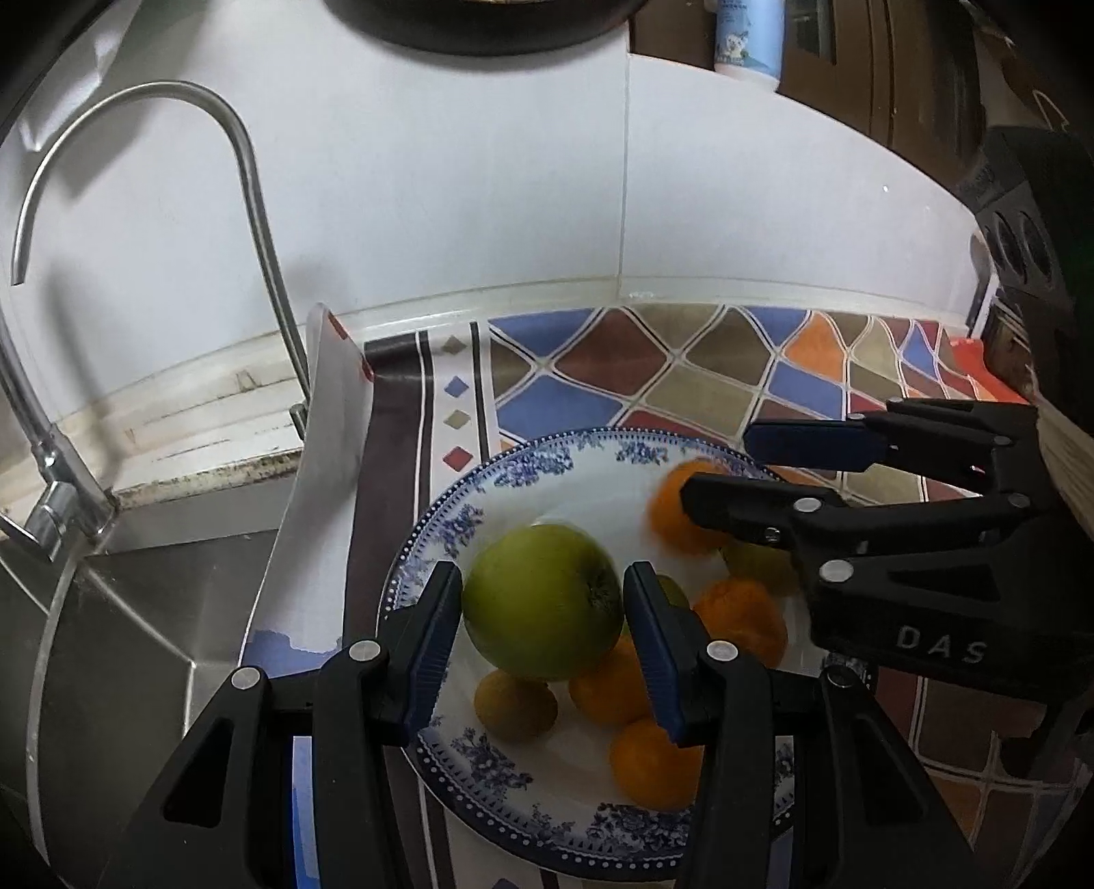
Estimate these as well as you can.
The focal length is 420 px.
(1) Is the yellow-green fruit @ column 541, row 591's width under 0.8 in? True or false?
Solution: False.
(2) Looking at this photo, is the orange @ column 735, row 609 or the yellow-green fruit @ column 541, row 591 farther from where the picture was taken?
Solution: The orange.
